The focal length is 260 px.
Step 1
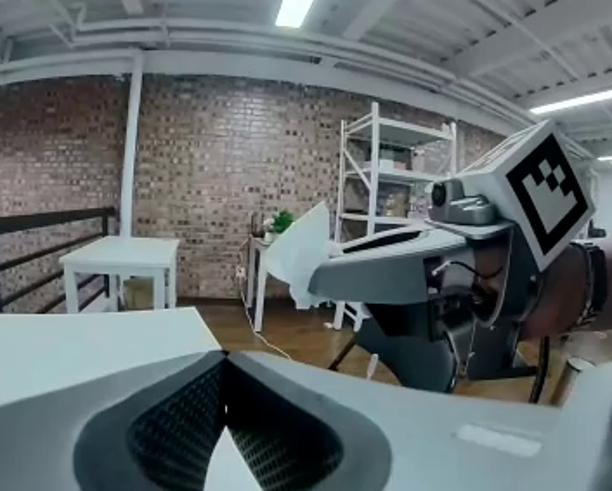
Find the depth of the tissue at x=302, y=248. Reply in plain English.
Looks like 0.6 ft.
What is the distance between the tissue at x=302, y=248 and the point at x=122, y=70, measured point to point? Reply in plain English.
approx 9.4 ft
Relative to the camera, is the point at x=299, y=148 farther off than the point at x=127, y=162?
yes
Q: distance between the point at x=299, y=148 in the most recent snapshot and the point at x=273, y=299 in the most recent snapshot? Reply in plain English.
About 5.2 ft apart.
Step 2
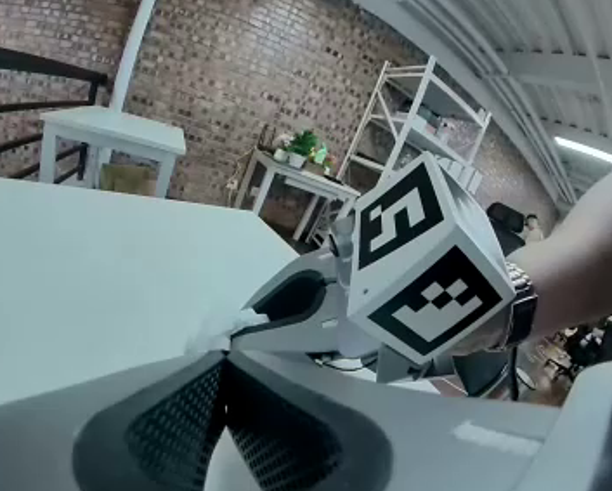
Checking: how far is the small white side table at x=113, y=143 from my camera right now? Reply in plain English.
About 2.5 ft.
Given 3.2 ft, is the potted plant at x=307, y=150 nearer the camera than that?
no
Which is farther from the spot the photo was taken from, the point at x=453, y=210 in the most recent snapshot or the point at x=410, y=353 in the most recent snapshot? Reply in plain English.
Farther: the point at x=410, y=353 in the most recent snapshot
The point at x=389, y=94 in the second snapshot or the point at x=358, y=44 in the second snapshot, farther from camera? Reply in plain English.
The more distant is the point at x=389, y=94 in the second snapshot.
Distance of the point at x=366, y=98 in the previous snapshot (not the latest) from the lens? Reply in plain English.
It's 9.0 ft away.
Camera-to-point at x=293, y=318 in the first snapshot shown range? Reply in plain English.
I'd say 8.3 ft.
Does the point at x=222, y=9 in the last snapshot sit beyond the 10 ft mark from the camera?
no
